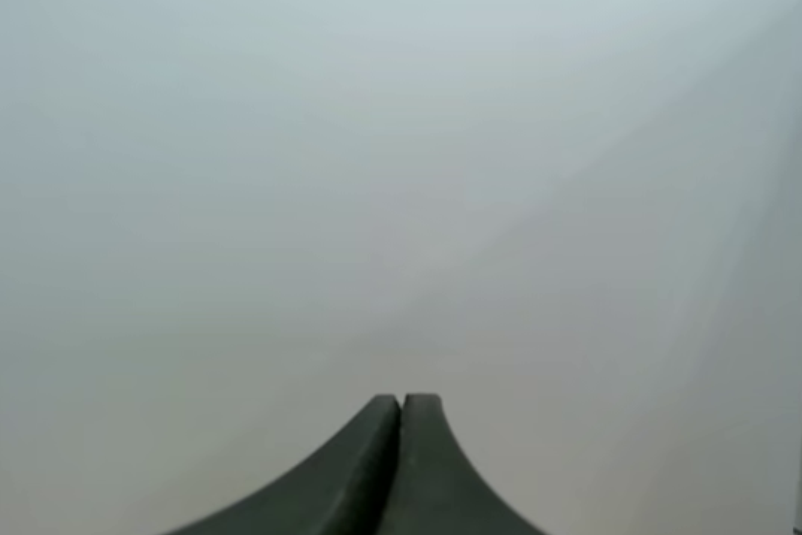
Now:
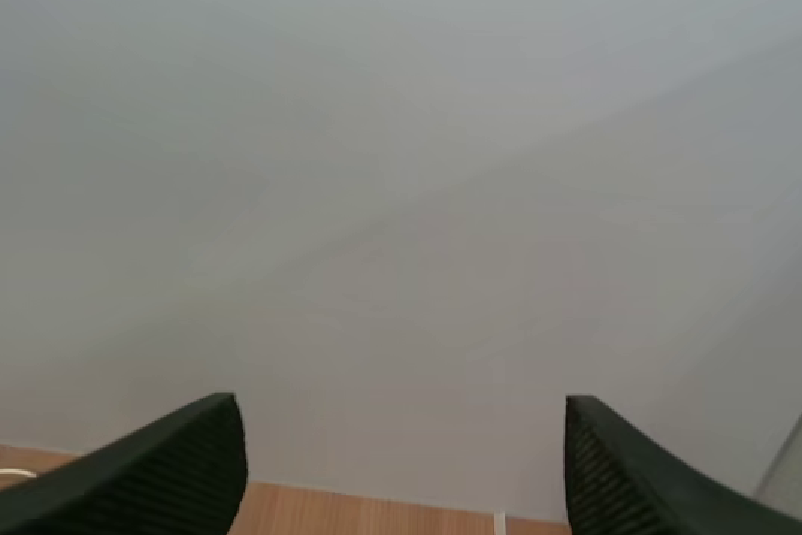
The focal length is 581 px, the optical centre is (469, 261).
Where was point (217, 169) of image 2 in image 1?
[263, 303]
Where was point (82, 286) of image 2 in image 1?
[164, 429]
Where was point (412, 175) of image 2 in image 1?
[414, 273]
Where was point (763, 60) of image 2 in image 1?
[650, 125]
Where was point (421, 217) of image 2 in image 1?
[428, 305]
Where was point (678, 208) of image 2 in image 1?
[628, 250]
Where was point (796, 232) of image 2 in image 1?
[730, 247]
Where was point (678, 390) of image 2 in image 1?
[687, 411]
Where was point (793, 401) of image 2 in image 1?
[793, 398]
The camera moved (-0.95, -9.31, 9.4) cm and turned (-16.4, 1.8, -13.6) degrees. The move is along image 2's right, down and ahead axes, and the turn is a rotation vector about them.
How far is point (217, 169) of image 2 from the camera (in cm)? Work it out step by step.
In image 1: (263, 303)
Lens distortion: small
Without the rotation = (263, 303) rotated by (16.4, -1.8, 13.6) degrees = (251, 81)
Parallax in y = 81 - 169 = -88 px
Pixels from centre = 81 - 261 = -180 px
Depth = (focal length * move down - pixels from centre * move ahead) / parallax = (581 * (-9.31) - (-180) * 9.4) / (-88) = (-5409.11 - (-1692)) / (-88) = -3717.11 / (-88) = 42.2 cm
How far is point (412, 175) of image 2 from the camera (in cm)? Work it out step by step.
In image 1: (414, 273)
Lens distortion: small
Without the rotation = (414, 273) rotated by (16.4, -1.8, 13.6) degrees = (412, 88)
Parallax in y = 88 - 175 = -87 px
Pixels from centre = 88 - 261 = -173 px
Depth = (focal length * move down - pixels from centre * move ahead) / parallax = (581 * (-9.31) - (-173) * 9.4) / (-87) = (-5409.11 - (-1626.2)) / (-87) = -3782.91 / (-87) = 43.5 cm
